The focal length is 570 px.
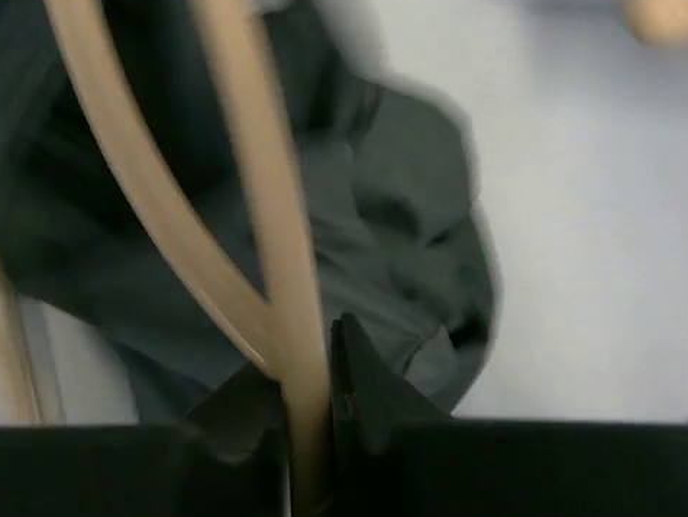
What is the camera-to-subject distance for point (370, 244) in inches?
11.62

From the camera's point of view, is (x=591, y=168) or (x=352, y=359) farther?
(x=591, y=168)

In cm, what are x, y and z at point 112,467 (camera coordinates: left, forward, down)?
(1.3, 3.3, 1.2)

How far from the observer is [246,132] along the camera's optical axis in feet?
0.292

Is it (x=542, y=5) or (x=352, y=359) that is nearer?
(x=352, y=359)

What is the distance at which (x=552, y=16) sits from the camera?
37.1cm

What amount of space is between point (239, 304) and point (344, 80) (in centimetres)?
25.2

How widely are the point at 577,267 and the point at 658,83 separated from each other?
0.138m

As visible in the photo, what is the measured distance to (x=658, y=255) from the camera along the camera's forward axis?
0.376m

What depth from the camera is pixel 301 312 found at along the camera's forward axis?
97 millimetres

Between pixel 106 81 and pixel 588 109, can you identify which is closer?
pixel 106 81

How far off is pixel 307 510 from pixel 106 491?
65 millimetres

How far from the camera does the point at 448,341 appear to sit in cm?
31.9

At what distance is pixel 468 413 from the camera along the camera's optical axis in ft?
1.145

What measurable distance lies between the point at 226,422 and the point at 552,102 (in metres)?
0.348

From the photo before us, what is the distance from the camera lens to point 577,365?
1.190ft

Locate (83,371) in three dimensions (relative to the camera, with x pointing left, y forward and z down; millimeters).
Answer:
(146, 313, 63)

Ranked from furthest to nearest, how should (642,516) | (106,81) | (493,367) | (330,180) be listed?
(493,367)
(330,180)
(106,81)
(642,516)

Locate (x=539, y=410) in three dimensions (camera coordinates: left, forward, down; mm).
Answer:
(-119, 357, 93)

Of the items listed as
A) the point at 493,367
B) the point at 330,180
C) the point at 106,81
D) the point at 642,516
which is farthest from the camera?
the point at 493,367

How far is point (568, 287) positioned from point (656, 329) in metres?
0.066

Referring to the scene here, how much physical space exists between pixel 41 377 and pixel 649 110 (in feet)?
1.347

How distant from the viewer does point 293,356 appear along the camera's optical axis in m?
0.097
